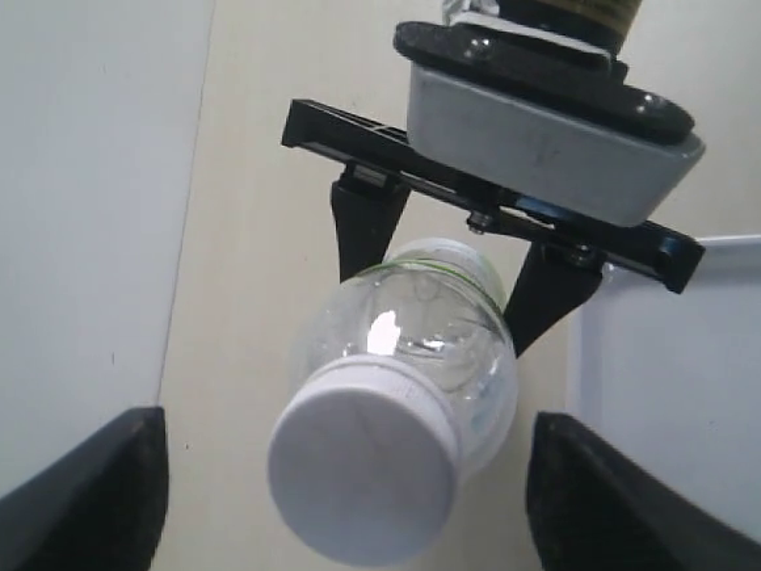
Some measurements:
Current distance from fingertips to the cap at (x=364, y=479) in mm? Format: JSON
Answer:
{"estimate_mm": 4}
